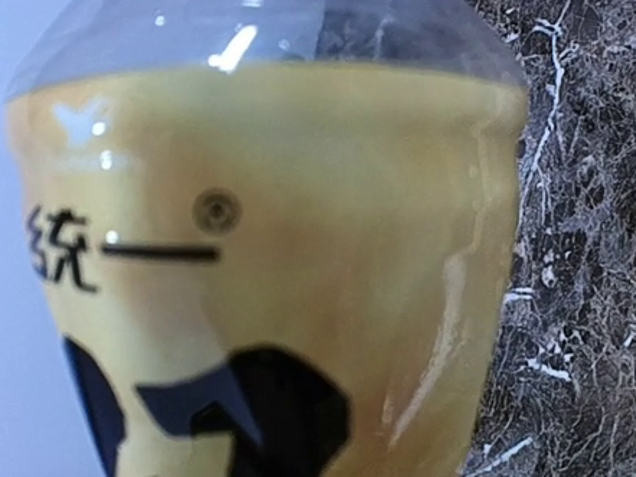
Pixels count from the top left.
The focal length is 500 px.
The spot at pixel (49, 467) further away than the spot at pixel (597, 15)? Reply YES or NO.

YES

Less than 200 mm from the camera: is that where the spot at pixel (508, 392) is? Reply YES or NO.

NO

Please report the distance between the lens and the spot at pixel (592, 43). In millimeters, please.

344 mm

